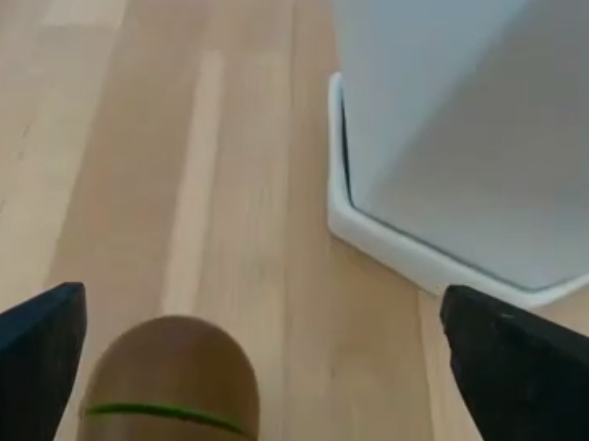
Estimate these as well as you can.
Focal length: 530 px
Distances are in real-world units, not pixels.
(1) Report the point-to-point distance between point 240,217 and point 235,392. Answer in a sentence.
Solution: A string stretched from point 240,217 to point 235,392 would measure 9.0cm.
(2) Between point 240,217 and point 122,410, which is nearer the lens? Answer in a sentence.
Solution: Between point 122,410 and point 240,217, the one that comes first in depth is point 122,410.
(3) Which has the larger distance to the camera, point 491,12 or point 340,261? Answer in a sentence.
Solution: Out of point 491,12 and point 340,261, the one further from the camera is point 340,261.
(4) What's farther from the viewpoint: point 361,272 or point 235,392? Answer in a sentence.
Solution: Of the two, point 361,272 and point 235,392, the farther is point 361,272.
